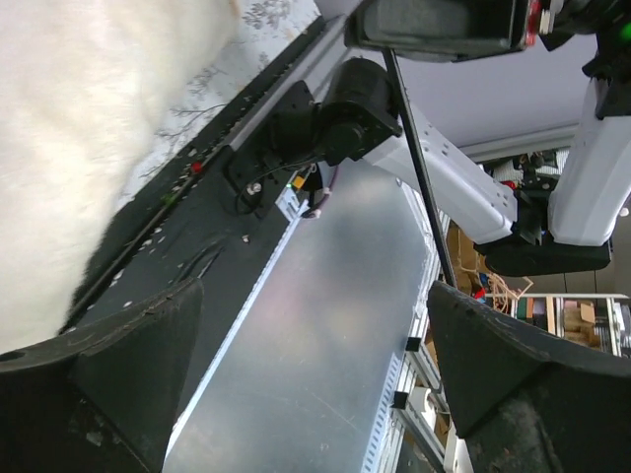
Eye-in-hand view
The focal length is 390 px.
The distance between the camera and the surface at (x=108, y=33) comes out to 18 centimeters.
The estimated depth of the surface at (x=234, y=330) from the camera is 38 centimeters.
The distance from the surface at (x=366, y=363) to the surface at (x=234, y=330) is 29 centimeters.
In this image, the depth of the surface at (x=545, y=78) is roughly 58 centimeters.
